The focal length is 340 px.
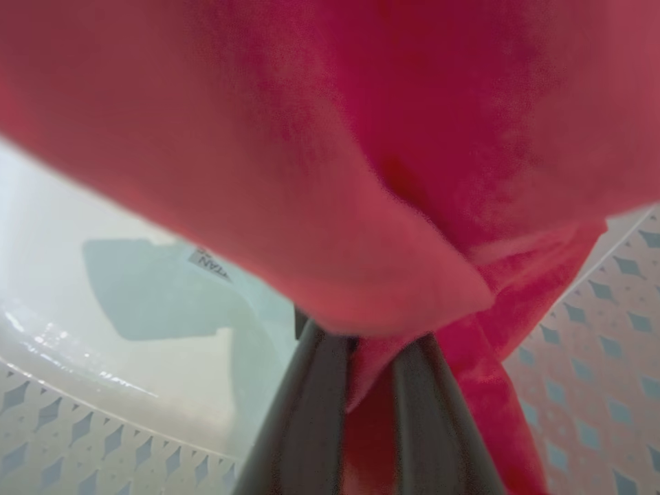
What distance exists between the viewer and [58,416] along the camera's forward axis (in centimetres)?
13.0

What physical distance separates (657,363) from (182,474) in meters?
0.186

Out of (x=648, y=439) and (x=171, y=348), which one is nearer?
(x=648, y=439)

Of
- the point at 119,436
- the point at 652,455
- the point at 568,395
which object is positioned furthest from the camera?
the point at 119,436

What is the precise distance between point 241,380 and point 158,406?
0.036 m

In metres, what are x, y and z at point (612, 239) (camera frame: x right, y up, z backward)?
(0.114, 0.003, -0.124)

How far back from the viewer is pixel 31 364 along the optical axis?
131mm

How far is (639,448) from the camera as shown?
0.314ft

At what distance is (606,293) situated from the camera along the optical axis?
4.80 inches

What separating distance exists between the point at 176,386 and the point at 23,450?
0.053 metres

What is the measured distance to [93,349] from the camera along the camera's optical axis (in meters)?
0.142

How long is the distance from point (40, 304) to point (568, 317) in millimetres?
207

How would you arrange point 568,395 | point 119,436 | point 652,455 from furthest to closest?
point 119,436
point 568,395
point 652,455

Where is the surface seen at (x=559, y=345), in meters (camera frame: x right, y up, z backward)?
(0.093, -0.040, -0.128)

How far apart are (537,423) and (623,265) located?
71mm

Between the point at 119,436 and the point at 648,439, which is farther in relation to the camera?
the point at 119,436

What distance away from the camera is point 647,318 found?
10.9cm

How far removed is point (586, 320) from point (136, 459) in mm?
188

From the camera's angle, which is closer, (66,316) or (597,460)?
(597,460)

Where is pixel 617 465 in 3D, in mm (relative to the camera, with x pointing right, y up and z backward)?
(93, -71, -98)

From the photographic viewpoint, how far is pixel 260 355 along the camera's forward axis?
0.156 meters

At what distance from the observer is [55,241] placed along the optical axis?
0.414 ft

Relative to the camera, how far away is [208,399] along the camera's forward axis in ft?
0.528
